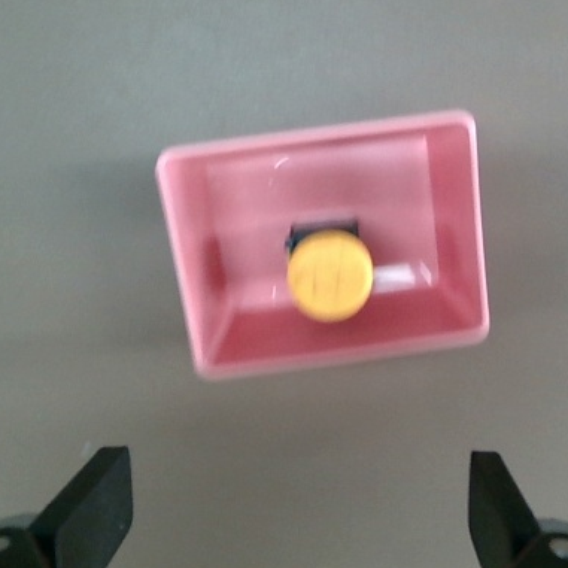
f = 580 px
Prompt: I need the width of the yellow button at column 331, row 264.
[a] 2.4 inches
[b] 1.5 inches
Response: b

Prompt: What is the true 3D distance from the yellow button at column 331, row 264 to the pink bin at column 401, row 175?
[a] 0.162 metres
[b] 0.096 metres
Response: b

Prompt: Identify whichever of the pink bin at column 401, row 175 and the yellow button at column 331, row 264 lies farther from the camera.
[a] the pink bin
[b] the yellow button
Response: a

